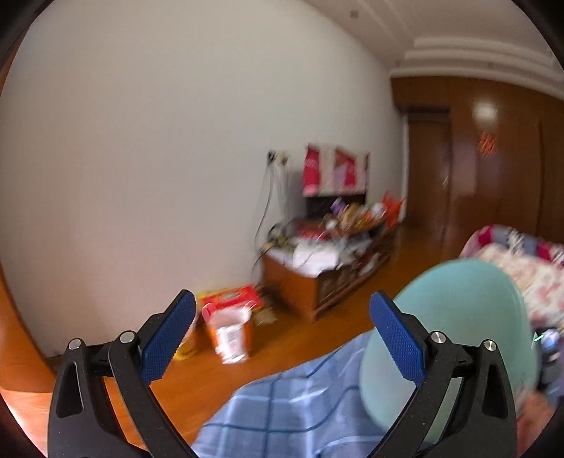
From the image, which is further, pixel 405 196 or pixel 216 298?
pixel 405 196

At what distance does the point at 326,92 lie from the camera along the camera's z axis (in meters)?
1.71

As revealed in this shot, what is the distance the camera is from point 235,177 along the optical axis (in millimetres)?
1301

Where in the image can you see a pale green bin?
[455,317]

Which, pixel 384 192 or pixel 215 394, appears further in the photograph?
pixel 384 192

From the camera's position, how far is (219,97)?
1089 millimetres

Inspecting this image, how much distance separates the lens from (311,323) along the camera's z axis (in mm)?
1335

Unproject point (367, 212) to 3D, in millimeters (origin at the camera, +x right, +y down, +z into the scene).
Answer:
(695, -157, 1703)

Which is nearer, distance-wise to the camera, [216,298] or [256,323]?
[216,298]

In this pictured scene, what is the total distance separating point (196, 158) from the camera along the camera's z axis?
110.0 cm

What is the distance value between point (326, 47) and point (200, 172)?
185.6 cm

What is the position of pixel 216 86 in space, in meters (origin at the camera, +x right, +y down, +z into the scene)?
(-0.399, -0.877, 1.055)

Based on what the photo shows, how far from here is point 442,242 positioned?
2.88 meters

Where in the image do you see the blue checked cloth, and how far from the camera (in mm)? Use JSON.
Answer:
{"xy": [289, 398], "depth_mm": 459}

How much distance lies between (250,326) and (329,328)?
53.5cm

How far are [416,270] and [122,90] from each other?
9.359ft

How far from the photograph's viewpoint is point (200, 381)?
2.766 ft

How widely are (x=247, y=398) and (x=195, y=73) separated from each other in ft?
4.96

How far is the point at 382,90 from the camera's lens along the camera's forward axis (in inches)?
100.12
